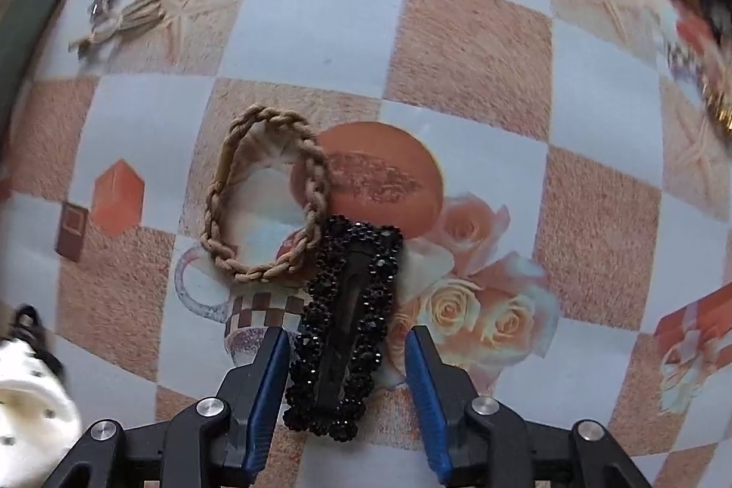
1. The black beaded hair clip: how wide? (in mm) Return JSON.
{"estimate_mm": 29}
